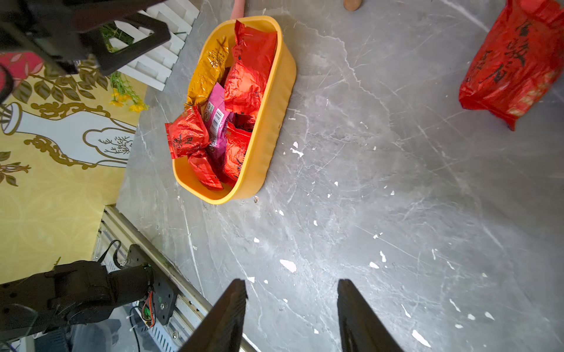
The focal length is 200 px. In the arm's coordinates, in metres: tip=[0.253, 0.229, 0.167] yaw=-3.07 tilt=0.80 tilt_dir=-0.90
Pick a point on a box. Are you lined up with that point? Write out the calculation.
Box: pixel (270, 121)
Going straight down, the gripper lands at: (357, 246)
Offset right in the picture ≈ -0.097 m
Offset up in the picture ≈ 0.149 m
Picture right, in the arm's axes = (cos(yaw), sin(yaw)) = (cos(-3.07), sin(-3.07)) = (-0.997, -0.072)
Picture up, in the arm's axes = (-sin(yaw), cos(yaw)) = (0.072, -0.997)
Move = offset right × picture right + offset up × picture up = -0.097 × (-0.997, -0.072) + 0.149 × (0.072, -0.997) = (0.107, -0.142) m
Target = tip + move = (0.253, 0.229) + (0.107, -0.142) = (0.360, 0.087) m
Length of the move = √(0.107² + (-0.142)²) = 0.178 m
Lined up (within 0.02 m)? 0.178 ≥ 0.02, so no
